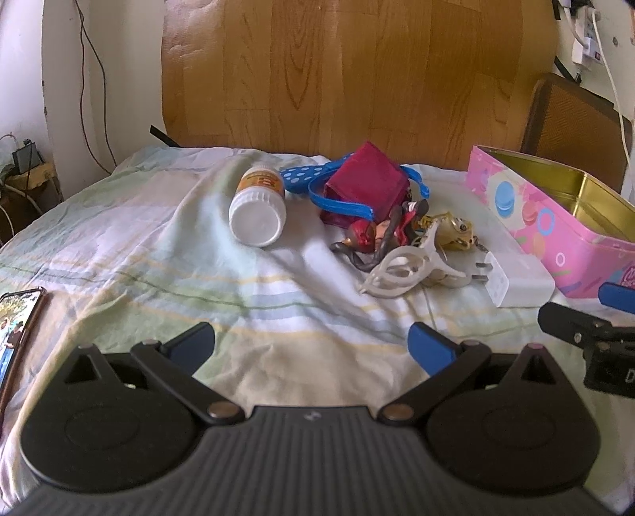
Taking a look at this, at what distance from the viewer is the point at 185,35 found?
15.93 inches

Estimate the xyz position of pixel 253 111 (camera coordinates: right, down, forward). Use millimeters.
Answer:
(-102, -258, 481)

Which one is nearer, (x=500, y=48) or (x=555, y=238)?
(x=555, y=238)

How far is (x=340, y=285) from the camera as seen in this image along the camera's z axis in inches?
8.56

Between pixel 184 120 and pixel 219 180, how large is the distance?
254 mm

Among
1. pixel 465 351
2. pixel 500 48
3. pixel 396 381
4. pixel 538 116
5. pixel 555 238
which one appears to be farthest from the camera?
pixel 538 116

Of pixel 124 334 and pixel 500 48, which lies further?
pixel 500 48

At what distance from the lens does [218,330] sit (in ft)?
0.585

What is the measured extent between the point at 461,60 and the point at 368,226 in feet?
1.267

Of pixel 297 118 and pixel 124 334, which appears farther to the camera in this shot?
pixel 297 118

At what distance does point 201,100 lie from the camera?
47.8cm

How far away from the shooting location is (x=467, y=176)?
1.394 feet

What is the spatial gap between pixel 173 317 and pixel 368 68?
0.456 m

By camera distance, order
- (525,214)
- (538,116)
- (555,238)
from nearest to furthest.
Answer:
(555,238) < (525,214) < (538,116)

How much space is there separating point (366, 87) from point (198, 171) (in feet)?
1.014

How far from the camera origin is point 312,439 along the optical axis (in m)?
0.051

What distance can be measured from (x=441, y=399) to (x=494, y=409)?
0.014 metres

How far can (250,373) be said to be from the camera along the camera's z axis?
153 mm

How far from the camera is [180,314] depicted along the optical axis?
186mm

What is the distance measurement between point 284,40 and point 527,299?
497mm

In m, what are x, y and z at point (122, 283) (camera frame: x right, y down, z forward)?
(-0.143, 0.021, 0.194)

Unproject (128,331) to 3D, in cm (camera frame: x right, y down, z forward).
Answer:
(-12.0, 5.0, 16.6)

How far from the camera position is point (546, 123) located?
1.265ft
